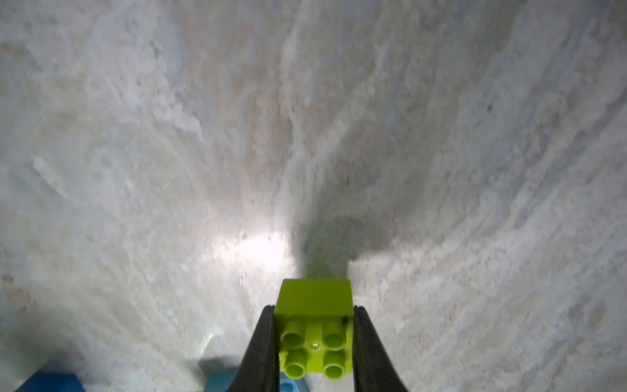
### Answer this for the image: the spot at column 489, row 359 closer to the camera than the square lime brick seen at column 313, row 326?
no

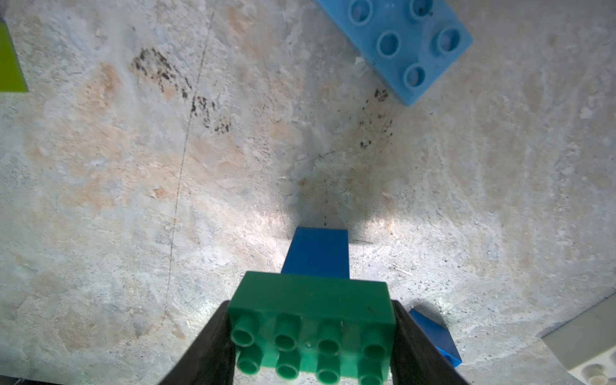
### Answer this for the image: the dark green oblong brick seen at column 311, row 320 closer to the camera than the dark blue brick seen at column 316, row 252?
yes

